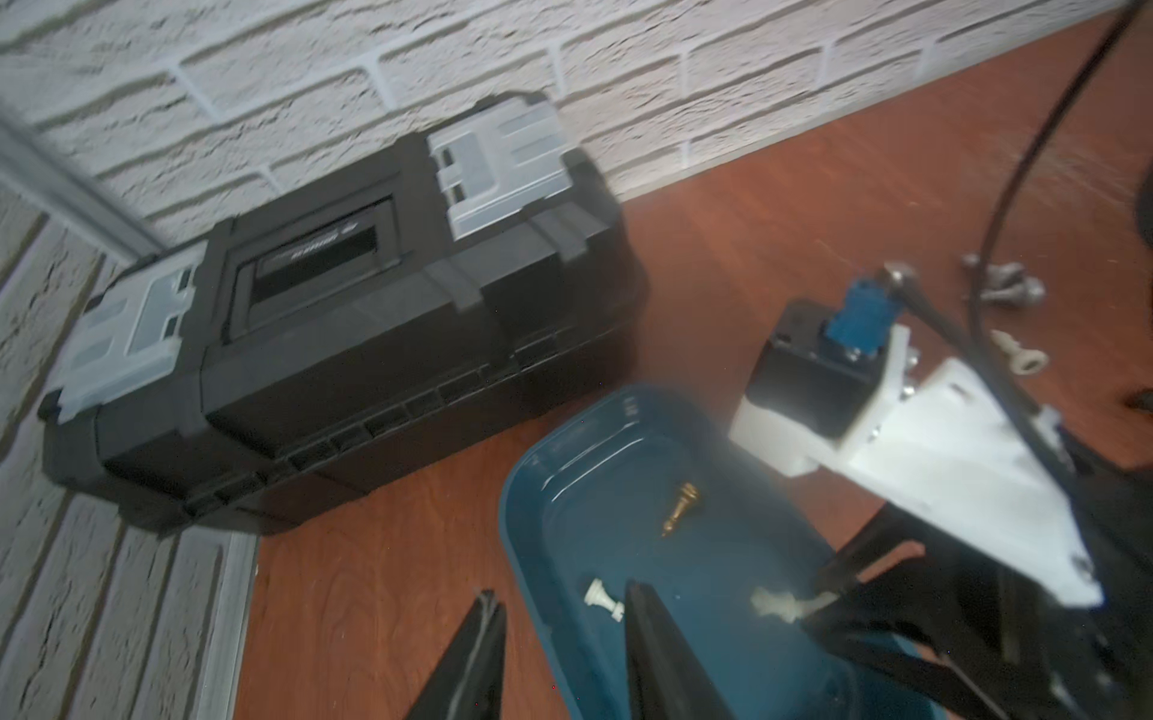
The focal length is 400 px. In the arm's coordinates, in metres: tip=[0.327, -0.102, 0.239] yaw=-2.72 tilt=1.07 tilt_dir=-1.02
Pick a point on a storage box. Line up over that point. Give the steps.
Storage box: at (386, 316)
Where the gripper would land: (644, 633)
Gap right in the image: about -0.125 m
Gap up in the image: about 0.149 m
Image right, in the arm's axes = (cos(yaw), sin(yaw)) = (cos(-2.72), sin(-2.72)) = (-0.912, -0.409)
Image up, in the arm's axes = (-sin(yaw), cos(yaw)) = (0.409, -0.912)
Move = gap right * image right + gap up * image up = -0.125 * (-0.912, -0.409) + 0.149 * (0.409, -0.912) = (0.175, -0.085) m
New position = tip + move = (0.327, -0.102) + (0.175, -0.085) = (0.502, -0.187) m
Length of the move = sqrt(0.175^2 + (-0.085)^2) = 0.195 m
Lined up to begin with (within 0.02 m)? 0.195 >= 0.02, so no
